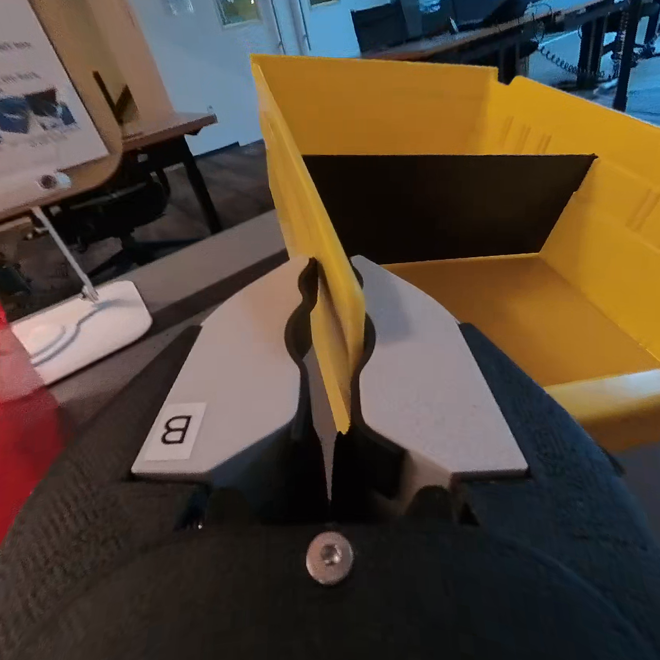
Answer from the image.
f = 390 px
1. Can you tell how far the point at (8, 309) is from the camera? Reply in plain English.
The point at (8, 309) appears at a camera distance of 207.7 cm.
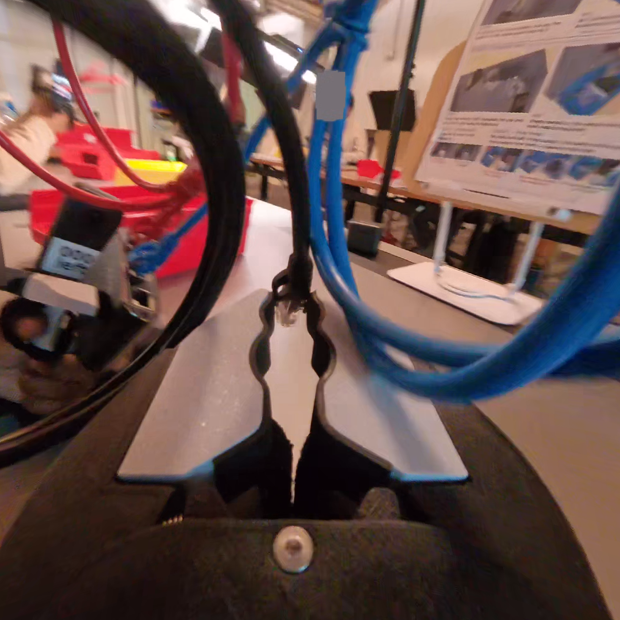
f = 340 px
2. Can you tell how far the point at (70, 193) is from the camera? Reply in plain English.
The point at (70, 193) appears at a camera distance of 21.0 cm.
